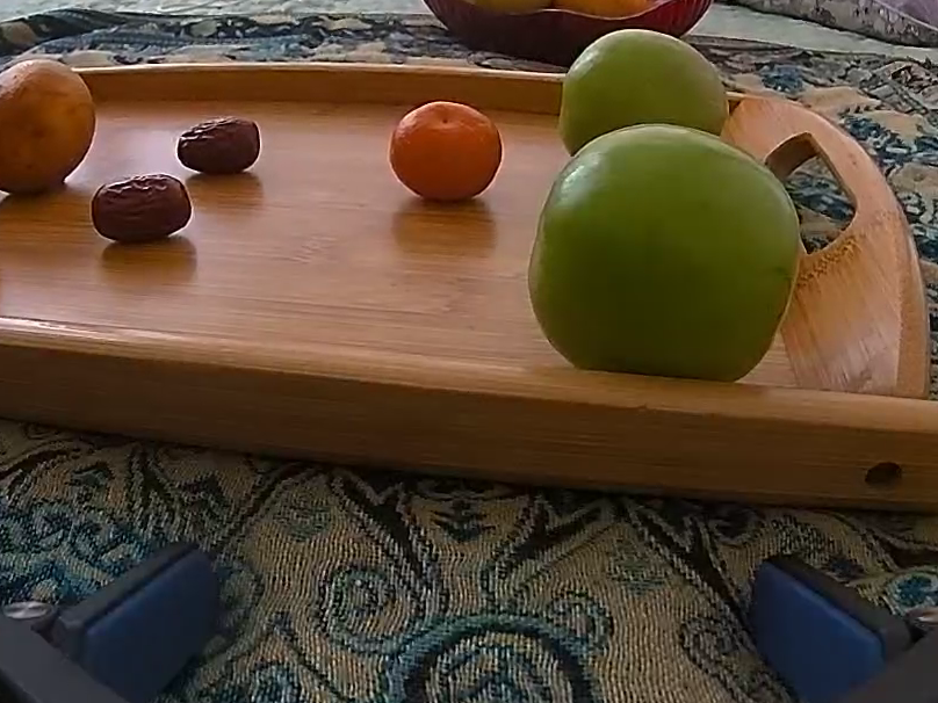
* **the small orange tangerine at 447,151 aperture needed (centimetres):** 3.6
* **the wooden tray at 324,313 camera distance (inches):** 8.7
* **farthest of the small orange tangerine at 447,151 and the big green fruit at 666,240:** small orange tangerine
